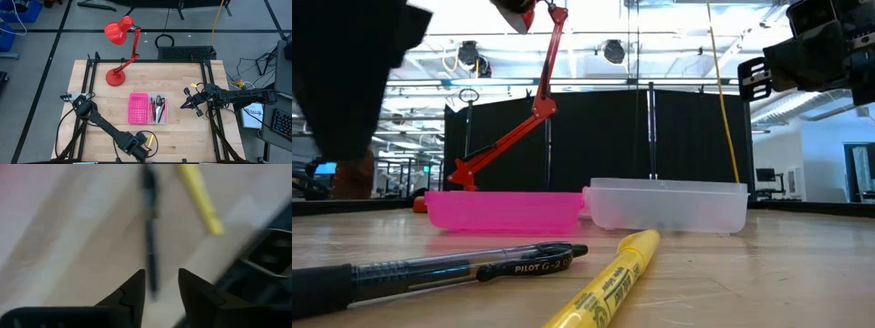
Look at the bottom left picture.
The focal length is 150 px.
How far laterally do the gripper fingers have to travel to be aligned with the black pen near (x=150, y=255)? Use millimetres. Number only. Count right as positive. -7
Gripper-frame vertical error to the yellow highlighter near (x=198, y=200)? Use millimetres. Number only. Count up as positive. +49
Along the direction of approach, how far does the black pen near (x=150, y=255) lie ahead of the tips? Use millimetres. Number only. 41
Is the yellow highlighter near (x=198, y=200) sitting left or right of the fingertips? right
